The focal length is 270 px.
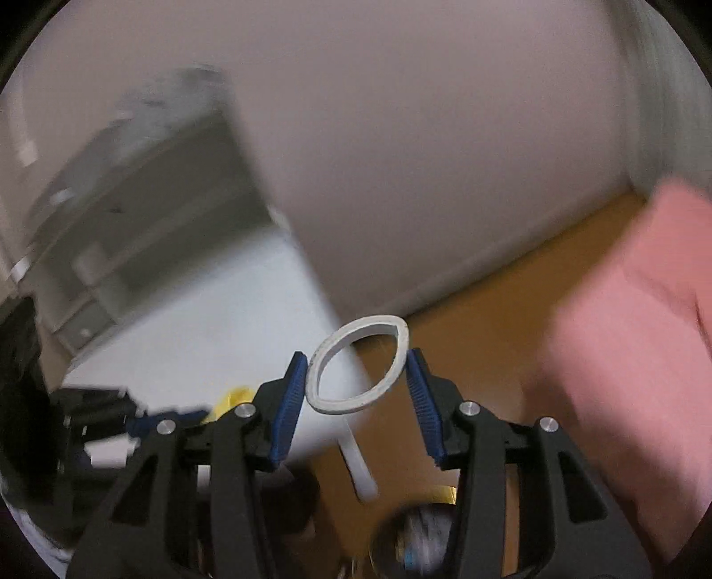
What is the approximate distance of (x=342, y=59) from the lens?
510 mm

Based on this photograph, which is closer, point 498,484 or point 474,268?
point 498,484

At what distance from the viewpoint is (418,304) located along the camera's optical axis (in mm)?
1118

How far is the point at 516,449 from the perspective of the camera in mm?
66

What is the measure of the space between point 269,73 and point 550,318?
1245mm

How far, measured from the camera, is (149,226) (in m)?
0.55

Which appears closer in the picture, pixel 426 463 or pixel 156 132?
pixel 156 132

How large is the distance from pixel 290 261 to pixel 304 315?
0.486 ft

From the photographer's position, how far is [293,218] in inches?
28.64

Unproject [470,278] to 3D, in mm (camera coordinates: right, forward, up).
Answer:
(509, 1137, 76)

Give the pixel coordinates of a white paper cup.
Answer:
(356, 365)

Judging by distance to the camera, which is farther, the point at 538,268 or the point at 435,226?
the point at 538,268

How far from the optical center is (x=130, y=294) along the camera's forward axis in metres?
0.61

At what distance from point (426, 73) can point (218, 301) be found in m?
0.82

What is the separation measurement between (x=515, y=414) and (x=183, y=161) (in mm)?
1181

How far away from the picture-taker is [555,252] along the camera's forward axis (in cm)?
112.6

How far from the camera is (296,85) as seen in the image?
1.701 feet

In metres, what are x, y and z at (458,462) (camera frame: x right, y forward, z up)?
(0.032, 0.068, -0.051)
